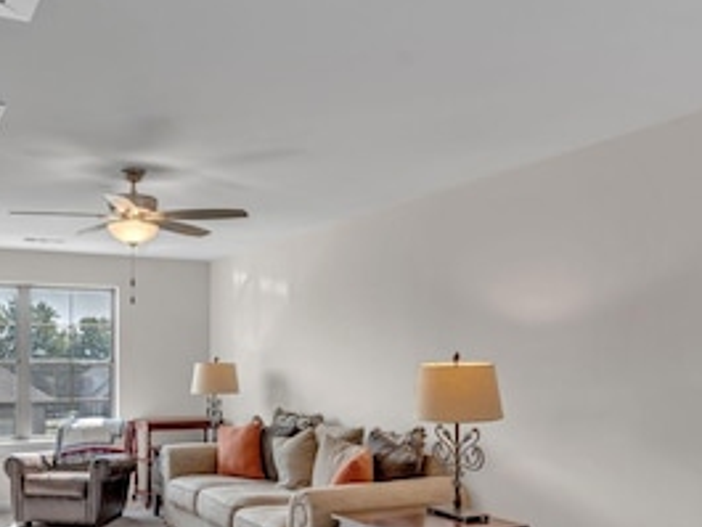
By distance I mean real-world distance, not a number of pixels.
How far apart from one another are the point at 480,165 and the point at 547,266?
25.5 inches

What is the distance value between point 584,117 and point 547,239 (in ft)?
2.44

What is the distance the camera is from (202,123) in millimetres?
3493

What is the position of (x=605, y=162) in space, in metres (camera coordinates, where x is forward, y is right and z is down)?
(3.99, 1.15, -0.43)

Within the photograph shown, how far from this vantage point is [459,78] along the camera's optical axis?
10.3 feet

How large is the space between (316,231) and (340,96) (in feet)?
9.52

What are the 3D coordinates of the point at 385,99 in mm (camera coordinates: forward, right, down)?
(3315, 109, -637)

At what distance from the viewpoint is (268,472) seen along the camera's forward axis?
227 inches

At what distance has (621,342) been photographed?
381 centimetres

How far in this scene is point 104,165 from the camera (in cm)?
408

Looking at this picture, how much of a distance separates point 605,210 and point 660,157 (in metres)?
0.33

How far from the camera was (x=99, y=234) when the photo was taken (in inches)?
231

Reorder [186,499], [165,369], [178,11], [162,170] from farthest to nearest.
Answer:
[165,369]
[186,499]
[162,170]
[178,11]

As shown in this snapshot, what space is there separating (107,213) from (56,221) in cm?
58

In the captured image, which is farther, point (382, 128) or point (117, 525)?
point (117, 525)

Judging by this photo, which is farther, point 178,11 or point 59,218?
point 59,218

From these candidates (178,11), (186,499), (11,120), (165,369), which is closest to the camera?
(178,11)

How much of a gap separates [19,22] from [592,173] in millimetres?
2723

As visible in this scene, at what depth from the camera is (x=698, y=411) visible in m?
3.47

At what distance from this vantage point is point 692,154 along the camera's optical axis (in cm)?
364

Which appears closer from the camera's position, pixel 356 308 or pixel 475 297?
pixel 475 297

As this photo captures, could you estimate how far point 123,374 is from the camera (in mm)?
7183

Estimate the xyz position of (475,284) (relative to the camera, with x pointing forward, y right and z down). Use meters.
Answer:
(4.60, 0.67, 0.15)
